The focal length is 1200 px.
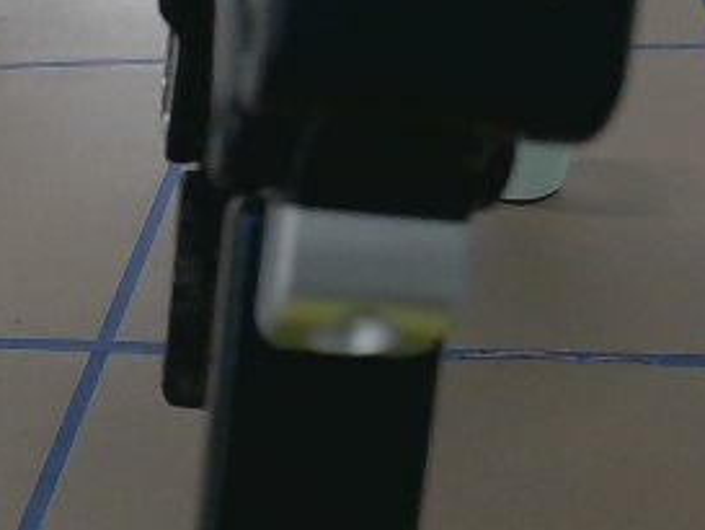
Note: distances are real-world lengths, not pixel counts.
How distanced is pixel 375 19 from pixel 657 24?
976mm

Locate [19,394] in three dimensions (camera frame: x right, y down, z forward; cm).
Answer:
(-17.9, 7.0, 62.8)

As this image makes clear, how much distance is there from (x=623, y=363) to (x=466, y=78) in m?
0.573

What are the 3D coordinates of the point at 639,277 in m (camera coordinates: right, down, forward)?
(0.161, 0.008, 0.708)

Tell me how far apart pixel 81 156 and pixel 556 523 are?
0.471 meters

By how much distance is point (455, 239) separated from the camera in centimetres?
9.7

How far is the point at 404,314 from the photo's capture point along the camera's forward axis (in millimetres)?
99

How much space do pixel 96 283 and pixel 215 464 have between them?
24.82 inches

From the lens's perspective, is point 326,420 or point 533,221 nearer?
point 326,420

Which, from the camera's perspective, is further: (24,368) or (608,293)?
(608,293)

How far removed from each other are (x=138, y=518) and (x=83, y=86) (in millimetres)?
507

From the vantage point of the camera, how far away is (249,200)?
0.333 ft

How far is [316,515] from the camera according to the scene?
0.351 ft

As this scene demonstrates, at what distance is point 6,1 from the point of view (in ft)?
3.751

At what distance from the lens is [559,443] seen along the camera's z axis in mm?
589

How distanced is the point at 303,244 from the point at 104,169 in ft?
2.523

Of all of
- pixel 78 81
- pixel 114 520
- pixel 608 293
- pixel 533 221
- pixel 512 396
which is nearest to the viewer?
pixel 114 520

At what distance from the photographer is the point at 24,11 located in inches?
43.84

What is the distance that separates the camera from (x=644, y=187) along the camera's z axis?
0.793 meters

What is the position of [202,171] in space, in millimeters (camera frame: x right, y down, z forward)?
(-23, -15, 186)

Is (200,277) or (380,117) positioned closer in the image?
(380,117)

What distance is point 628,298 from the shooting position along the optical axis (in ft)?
2.266

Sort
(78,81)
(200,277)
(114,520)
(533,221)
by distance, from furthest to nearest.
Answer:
(78,81), (533,221), (114,520), (200,277)
